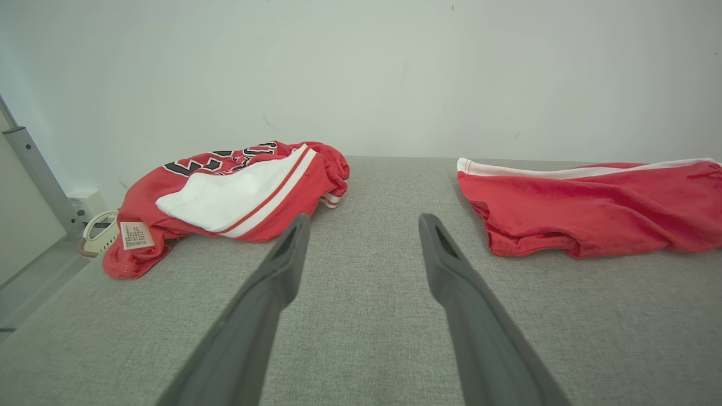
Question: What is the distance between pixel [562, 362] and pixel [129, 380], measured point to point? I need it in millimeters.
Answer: I'd say 287 millimeters.

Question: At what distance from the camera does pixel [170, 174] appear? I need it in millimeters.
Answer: Looks like 337 millimeters.

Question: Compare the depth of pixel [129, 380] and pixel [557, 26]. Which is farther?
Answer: The more distant is pixel [557, 26].

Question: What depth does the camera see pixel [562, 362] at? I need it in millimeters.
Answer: Estimated at 174 millimeters.

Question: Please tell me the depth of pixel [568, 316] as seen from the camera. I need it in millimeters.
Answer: Its depth is about 198 millimeters.

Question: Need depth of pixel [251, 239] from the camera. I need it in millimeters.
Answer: I'd say 265 millimeters.

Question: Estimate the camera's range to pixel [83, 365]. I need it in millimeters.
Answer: About 181 millimeters from the camera.

